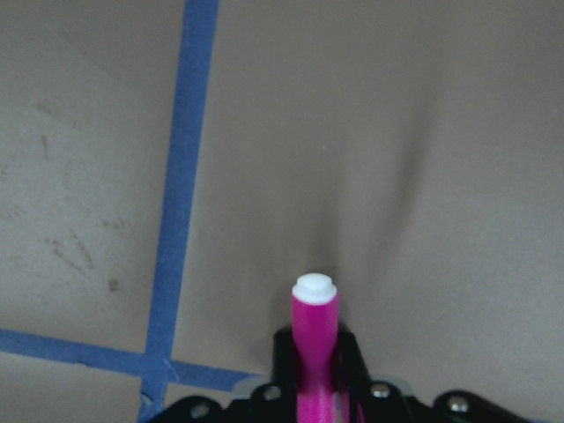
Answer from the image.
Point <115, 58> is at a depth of 128 mm.
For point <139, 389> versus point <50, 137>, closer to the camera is point <50, 137>.
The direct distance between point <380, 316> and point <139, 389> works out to 98 mm.
